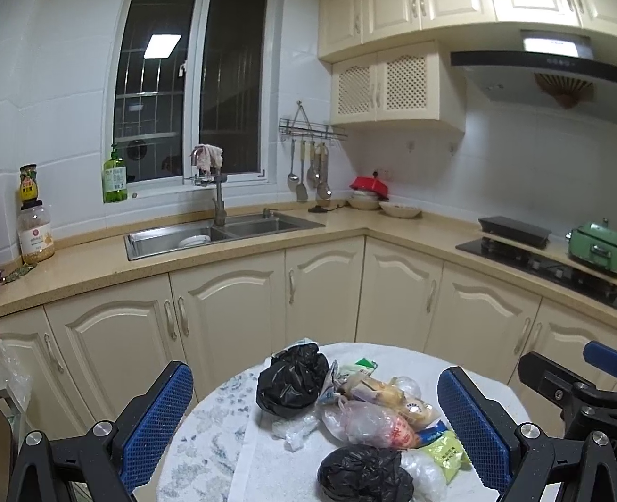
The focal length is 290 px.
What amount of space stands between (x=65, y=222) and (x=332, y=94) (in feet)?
5.12

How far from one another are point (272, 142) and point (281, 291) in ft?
2.89

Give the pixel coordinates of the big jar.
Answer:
(35, 234)

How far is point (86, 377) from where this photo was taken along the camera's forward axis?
2.332ft

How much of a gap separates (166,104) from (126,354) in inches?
44.10

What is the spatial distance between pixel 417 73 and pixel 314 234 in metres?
0.93

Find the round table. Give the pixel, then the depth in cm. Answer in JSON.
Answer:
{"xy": [199, 475], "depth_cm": 28.7}

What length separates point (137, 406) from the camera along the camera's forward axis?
0.259ft

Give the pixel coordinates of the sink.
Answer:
(219, 234)

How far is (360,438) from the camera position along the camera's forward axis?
12.61 inches

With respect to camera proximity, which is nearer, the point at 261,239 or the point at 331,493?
the point at 331,493

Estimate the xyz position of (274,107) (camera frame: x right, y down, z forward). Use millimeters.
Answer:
(-185, -783, 1523)

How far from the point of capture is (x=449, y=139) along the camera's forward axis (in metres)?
1.44

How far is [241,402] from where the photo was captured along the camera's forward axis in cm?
42.4

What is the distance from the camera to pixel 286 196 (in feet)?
5.51

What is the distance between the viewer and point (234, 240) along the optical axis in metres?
1.02

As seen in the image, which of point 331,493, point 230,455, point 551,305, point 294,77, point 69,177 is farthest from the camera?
point 294,77

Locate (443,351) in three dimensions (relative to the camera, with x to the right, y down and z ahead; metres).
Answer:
(0.533, 0.385, 1.073)

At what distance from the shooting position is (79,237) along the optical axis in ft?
3.37

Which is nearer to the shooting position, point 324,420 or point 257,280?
point 324,420
